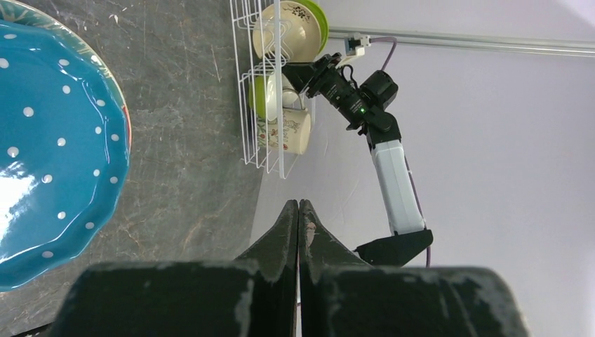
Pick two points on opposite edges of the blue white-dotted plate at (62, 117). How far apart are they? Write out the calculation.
Real span ≈ 19.0 cm
Opposite edges: (64, 42), (64, 262)
Span in pixels = 262 − 42 = 220 px
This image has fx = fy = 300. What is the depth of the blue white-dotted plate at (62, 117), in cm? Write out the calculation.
Distance = focal length × real span / span in pixels = 300 × 19.0 / 220 = 25.9 cm
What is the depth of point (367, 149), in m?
0.881
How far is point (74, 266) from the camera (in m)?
0.326
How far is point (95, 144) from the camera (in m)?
0.299
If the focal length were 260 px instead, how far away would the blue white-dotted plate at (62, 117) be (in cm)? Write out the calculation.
Distance = focal length × real span / span in pixels = 260 × 19.0 / 220 = 22.5 cm
